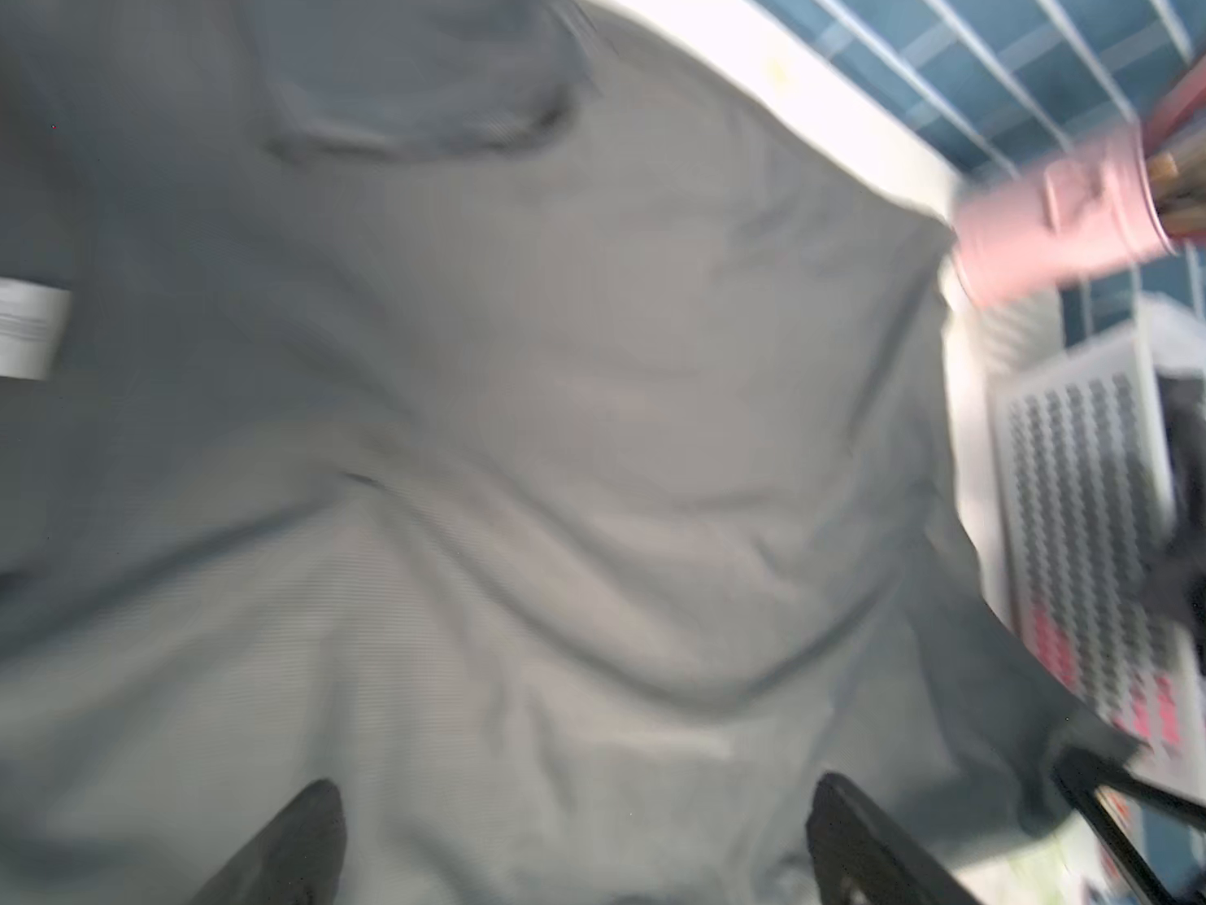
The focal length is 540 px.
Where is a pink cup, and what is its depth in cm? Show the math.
Location: (1061, 225)
Opposite edges: (1037, 163), (1074, 281)
Apparent size = √((1074 − 1037)² + (281 − 163)²) = 124 px
Physical size ≈ 9.0 cm
Depth = focal length × physical size / apparent size = 540 × 9.0 / 124 = 39.2 cm
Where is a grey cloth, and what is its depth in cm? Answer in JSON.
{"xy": [459, 496], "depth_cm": 21.8}
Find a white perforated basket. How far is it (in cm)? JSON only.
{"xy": [1077, 415], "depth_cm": 41.4}
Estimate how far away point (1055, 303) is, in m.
0.588
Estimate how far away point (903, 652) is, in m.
0.375
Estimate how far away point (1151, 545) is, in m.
0.367
